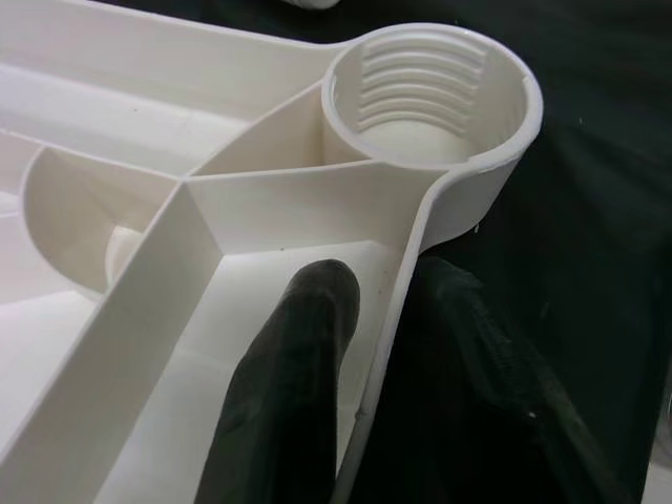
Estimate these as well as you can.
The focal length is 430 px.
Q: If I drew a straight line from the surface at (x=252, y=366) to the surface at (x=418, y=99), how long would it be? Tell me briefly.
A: Approximately 11.1 centimetres.
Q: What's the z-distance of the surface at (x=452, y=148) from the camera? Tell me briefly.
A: About 14.3 centimetres.
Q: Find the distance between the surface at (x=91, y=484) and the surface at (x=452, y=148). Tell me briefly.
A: approx 14.0 centimetres
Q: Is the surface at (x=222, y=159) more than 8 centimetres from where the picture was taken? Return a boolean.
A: true
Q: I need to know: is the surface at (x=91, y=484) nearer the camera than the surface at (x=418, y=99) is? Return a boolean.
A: true
